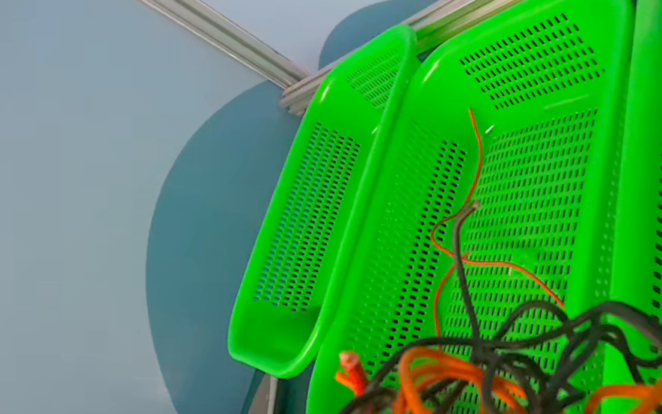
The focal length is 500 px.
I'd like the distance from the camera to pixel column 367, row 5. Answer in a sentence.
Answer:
Measured from the camera, pixel column 367, row 5 is 69.5 cm away.
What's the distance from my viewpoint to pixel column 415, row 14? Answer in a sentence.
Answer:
The camera is separated from pixel column 415, row 14 by 60.5 cm.
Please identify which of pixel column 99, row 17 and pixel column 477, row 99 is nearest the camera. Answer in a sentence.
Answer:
Between pixel column 99, row 17 and pixel column 477, row 99, the one more in the foreground is pixel column 477, row 99.
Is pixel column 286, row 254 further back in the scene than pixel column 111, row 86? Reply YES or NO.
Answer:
NO.
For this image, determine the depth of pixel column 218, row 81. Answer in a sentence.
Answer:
From where the picture was taken, pixel column 218, row 81 is about 90.1 cm away.
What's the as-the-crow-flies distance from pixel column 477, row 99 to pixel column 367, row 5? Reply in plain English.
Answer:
Straight-line distance, pixel column 477, row 99 to pixel column 367, row 5: 25.3 cm.
